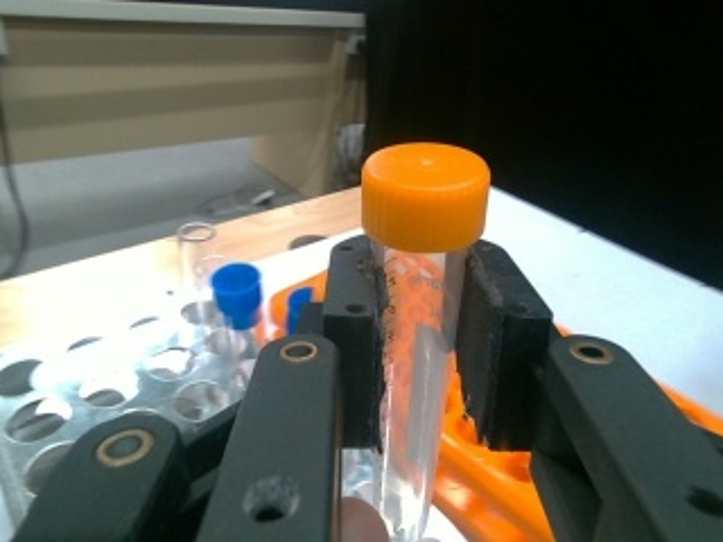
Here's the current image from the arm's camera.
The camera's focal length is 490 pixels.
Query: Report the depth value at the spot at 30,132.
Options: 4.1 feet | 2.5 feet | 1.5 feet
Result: 4.1 feet
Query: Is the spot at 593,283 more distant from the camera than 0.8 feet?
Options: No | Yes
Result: Yes
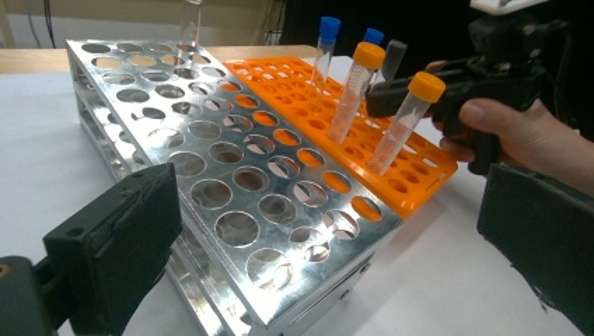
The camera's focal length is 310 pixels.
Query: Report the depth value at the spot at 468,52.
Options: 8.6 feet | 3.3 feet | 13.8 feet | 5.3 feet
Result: 3.3 feet
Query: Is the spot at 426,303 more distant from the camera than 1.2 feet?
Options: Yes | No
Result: No
